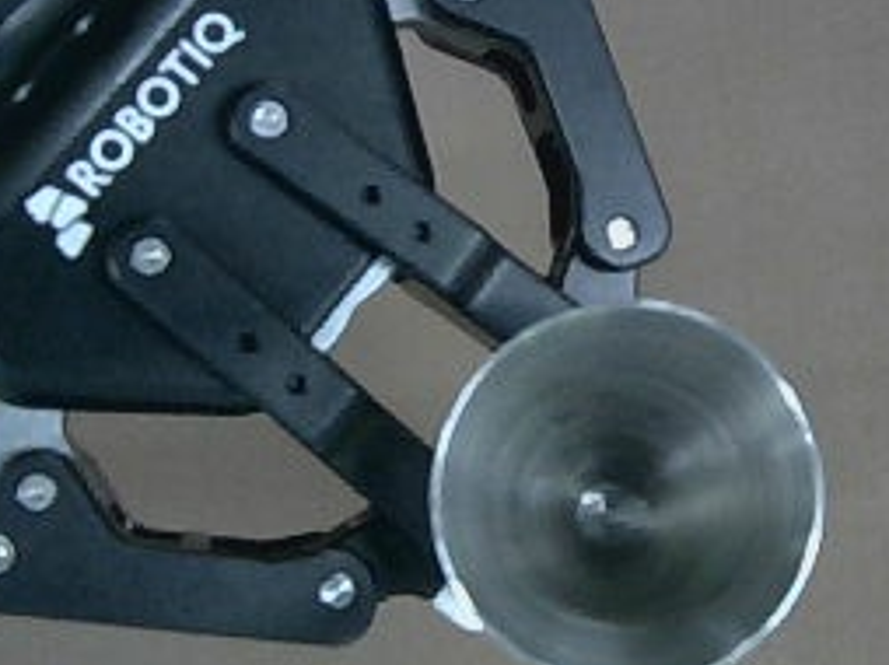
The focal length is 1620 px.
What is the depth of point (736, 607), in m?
0.20
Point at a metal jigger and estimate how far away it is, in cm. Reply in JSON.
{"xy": [628, 481], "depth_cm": 22.8}
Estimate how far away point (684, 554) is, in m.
0.22
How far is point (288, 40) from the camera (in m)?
0.24
